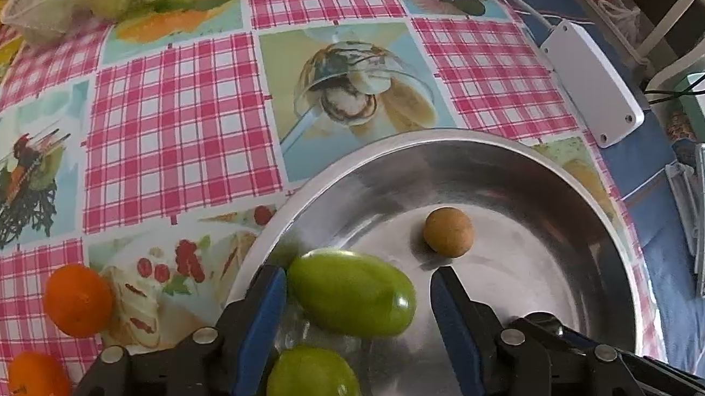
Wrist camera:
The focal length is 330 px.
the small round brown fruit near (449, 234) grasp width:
2.6 centimeters
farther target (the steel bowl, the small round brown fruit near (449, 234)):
the steel bowl
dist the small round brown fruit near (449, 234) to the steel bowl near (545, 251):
7.7 centimeters
